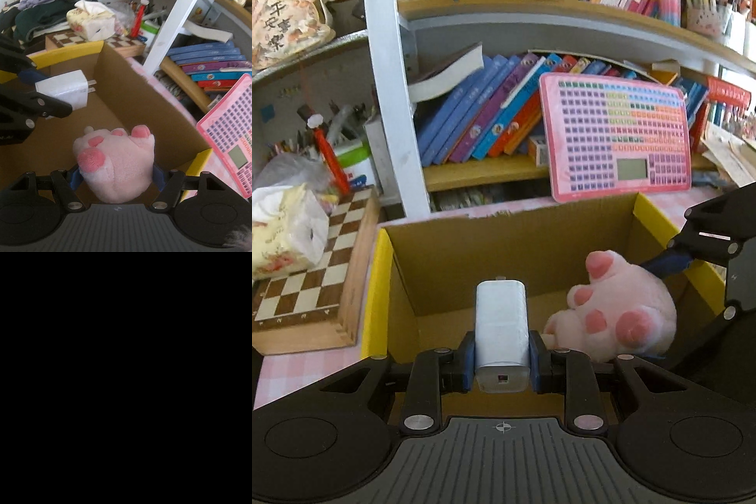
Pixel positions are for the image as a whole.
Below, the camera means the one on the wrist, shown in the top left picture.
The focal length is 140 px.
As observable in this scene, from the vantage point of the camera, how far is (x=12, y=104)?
2.81 inches

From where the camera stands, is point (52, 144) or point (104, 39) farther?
point (104, 39)

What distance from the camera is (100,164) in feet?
0.34

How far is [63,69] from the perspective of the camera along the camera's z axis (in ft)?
0.67

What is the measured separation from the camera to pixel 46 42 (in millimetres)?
311

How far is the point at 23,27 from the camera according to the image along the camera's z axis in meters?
0.29

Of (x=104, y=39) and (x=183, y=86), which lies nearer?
(x=104, y=39)

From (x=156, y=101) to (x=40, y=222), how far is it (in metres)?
0.20

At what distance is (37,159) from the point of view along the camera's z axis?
0.19 meters

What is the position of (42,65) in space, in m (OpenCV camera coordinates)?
(-0.115, -0.086, 0.166)

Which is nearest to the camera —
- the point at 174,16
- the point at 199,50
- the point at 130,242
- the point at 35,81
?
the point at 130,242

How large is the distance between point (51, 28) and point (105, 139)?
42.7cm

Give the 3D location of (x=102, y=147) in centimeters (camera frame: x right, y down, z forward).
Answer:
(-2.0, 1.8, 12.0)

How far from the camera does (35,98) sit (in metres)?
0.10

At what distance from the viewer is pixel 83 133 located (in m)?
0.25

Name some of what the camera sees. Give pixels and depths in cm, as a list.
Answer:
- plush paw [116, 165]: 11.3 cm

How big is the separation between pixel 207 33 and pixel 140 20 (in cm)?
21.3

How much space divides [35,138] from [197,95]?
41.7cm
